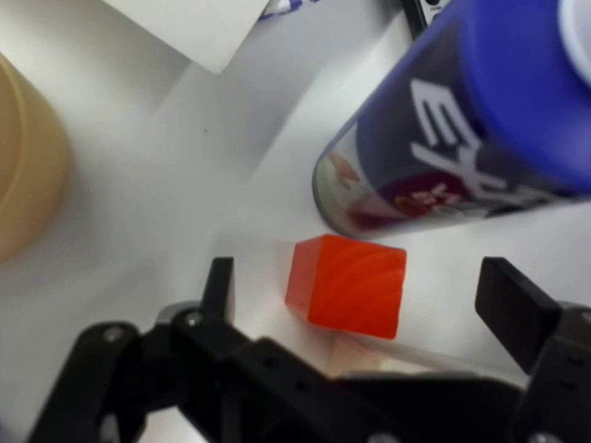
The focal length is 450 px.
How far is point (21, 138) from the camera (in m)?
0.15
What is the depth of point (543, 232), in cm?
21.9
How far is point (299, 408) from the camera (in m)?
0.08
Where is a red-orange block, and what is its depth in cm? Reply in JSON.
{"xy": [348, 271], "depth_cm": 14.7}
